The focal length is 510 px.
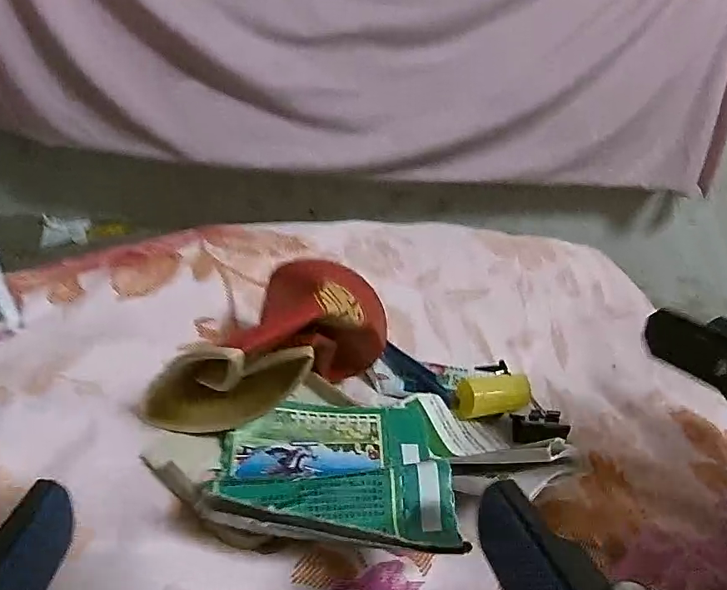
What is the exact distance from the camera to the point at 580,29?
2.980 feet

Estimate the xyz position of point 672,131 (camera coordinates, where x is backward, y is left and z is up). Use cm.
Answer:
(-103.5, -76.5, 40.6)

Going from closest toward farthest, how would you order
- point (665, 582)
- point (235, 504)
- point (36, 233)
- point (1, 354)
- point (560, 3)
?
point (235, 504) → point (665, 582) → point (1, 354) → point (560, 3) → point (36, 233)

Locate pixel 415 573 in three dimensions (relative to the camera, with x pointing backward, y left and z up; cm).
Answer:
(-13.1, -1.8, -7.9)

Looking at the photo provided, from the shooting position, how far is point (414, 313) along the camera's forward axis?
255mm

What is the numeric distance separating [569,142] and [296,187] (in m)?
0.628

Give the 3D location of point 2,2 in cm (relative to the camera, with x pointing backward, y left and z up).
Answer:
(-65.7, 62.4, 57.5)

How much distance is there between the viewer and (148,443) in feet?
0.471

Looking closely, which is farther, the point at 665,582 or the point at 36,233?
the point at 36,233

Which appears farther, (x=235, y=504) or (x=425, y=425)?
(x=425, y=425)

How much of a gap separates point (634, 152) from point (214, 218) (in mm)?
1016

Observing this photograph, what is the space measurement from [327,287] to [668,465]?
0.180 metres

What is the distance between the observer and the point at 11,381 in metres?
0.147

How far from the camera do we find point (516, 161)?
106.1 centimetres

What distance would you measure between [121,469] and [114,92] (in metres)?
0.893

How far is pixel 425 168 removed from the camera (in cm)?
104.4

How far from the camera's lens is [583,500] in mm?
173

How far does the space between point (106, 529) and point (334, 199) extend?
1087 millimetres

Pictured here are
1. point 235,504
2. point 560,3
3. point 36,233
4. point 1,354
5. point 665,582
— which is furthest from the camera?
point 36,233

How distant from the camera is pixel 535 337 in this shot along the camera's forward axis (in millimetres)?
267

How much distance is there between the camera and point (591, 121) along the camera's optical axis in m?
1.017

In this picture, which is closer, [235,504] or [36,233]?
[235,504]

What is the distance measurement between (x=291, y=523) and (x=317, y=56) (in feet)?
3.061
